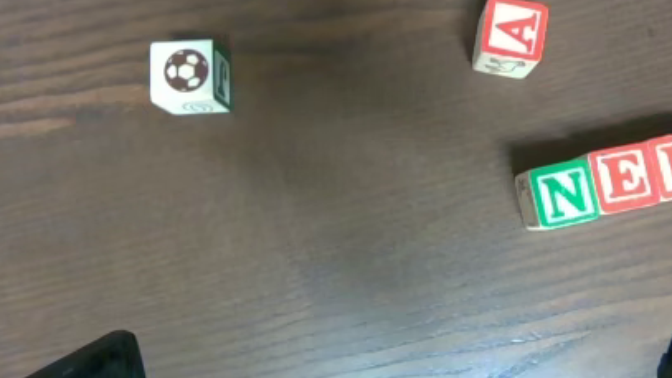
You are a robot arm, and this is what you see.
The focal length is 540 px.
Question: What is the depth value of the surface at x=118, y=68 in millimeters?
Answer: Roughly 299 millimetres.

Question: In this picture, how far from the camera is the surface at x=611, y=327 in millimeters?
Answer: It's roughly 262 millimetres from the lens.

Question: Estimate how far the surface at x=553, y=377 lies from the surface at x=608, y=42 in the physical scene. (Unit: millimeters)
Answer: Somewhere around 180 millimetres.

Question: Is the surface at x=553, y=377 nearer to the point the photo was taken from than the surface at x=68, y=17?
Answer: yes

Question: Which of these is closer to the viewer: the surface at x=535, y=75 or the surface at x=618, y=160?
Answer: Looks like the surface at x=618, y=160.

